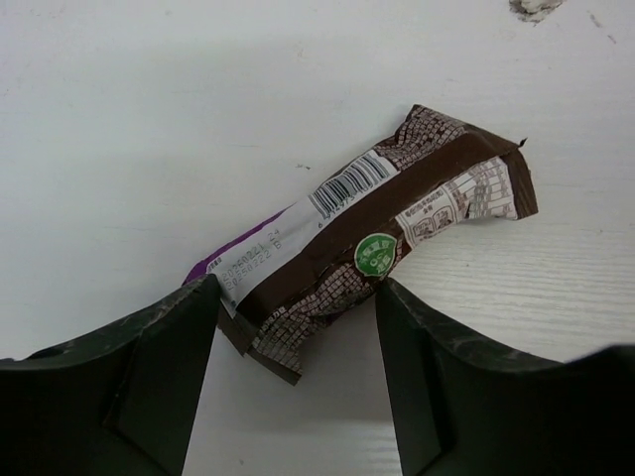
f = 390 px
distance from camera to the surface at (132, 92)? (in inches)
7.1 in.

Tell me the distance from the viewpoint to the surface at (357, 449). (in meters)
0.150 m.

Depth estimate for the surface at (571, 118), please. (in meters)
0.156 m.

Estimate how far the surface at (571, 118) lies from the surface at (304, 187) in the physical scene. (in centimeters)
11.2 cm.

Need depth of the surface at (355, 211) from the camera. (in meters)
0.131 m.

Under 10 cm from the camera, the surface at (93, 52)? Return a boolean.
False

